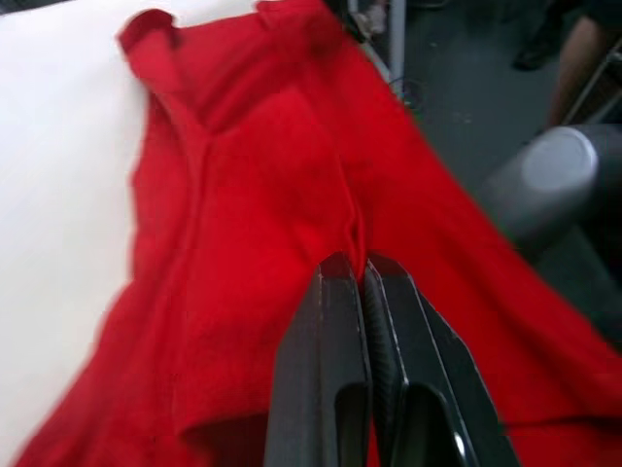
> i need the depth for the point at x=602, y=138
Along the camera's viewing axis, the point at x=602, y=138 is 0.314 m out.
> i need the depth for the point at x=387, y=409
Along the camera's viewing axis, the point at x=387, y=409 is 0.060 m out.
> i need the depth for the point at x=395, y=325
Along the camera's viewing axis, the point at x=395, y=325 is 0.066 m out.
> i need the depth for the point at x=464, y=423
Along the camera's viewing axis, the point at x=464, y=423 is 0.054 m out.
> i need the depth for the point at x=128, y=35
Along the camera's viewing axis, the point at x=128, y=35 is 0.296 m out.
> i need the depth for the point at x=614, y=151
Along the camera's viewing axis, the point at x=614, y=151 is 0.309 m out.
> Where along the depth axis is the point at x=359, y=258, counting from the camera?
The camera depth at the point at x=359, y=258 is 0.103 m.
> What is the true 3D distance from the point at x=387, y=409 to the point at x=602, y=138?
The estimated distance from the point at x=602, y=138 to the point at x=387, y=409 is 0.359 m.
